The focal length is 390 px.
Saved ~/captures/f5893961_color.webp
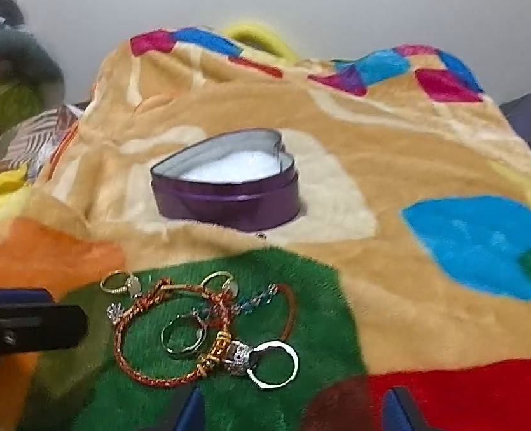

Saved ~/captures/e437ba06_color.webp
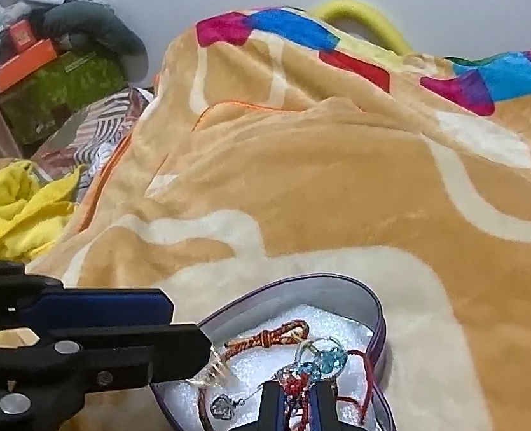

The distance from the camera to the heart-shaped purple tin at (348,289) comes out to 16.5 centimeters.
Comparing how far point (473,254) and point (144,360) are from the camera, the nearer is point (144,360).
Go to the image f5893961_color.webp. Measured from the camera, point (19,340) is 11.8 centimeters away.
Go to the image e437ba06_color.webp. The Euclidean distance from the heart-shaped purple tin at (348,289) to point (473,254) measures 7.7 centimeters.
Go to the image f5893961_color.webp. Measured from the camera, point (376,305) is 16.1 centimeters away.
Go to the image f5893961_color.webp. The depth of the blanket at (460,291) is 16.8 centimeters.
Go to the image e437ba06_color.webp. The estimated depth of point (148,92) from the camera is 98.4 centimeters.
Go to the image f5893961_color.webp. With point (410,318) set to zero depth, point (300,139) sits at 18.6 centimeters.
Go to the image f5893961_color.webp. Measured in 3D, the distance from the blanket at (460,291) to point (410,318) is 3.6 centimeters.
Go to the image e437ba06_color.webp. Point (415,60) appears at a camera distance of 63.9 centimeters.
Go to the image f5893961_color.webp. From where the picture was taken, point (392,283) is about 17.8 centimeters away.
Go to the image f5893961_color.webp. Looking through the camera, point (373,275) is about 18.5 centimeters away.
